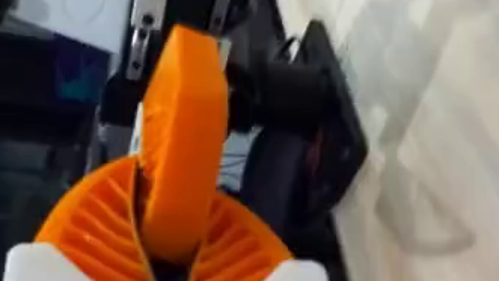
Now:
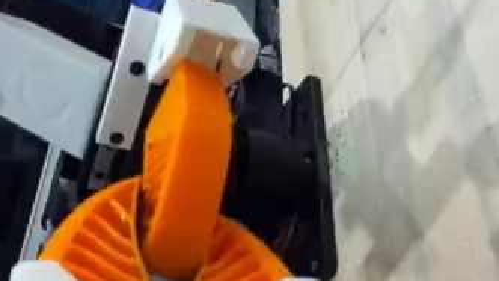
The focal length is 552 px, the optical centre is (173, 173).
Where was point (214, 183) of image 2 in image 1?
moved
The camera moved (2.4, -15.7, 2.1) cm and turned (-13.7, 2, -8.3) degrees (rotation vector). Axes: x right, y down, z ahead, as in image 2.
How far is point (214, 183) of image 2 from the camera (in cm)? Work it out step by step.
Match in image 1: it moved, so can't triangulate
Estimated depth ≈ 18.5 cm
